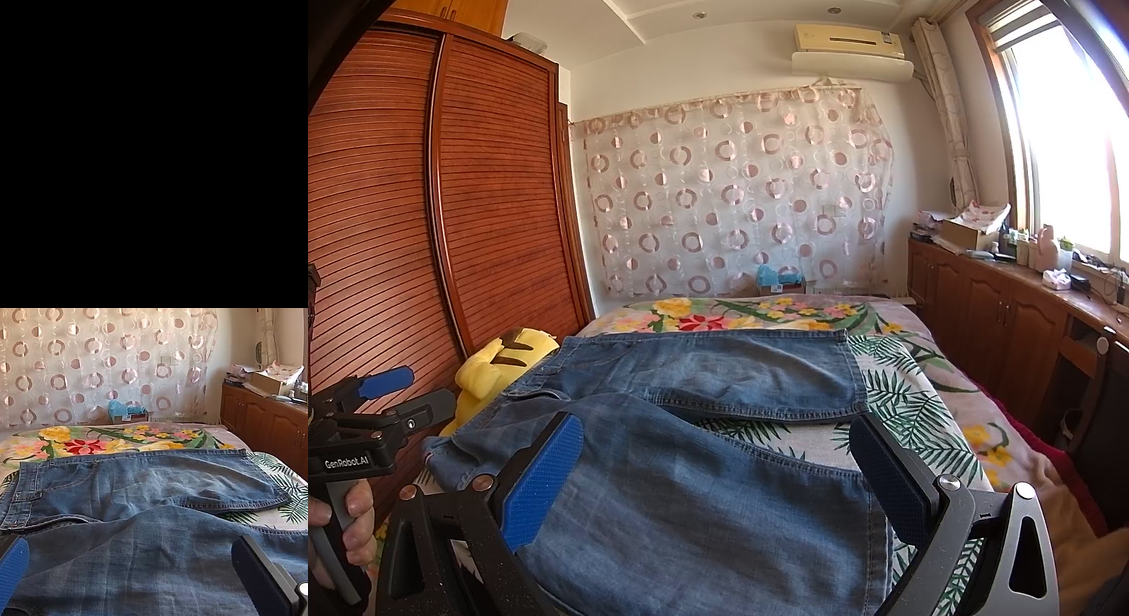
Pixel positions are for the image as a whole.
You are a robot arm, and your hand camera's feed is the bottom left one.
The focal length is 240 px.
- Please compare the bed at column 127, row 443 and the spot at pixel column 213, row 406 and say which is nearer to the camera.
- the bed at column 127, row 443
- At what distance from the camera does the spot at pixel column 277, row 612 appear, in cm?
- 6.3 cm
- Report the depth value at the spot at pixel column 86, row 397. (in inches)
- 78.4 in
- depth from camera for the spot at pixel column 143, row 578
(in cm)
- 23.8 cm
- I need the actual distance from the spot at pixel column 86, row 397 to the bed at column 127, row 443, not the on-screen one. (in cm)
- 95.1 cm
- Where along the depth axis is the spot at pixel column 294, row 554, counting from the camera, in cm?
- 29.5 cm
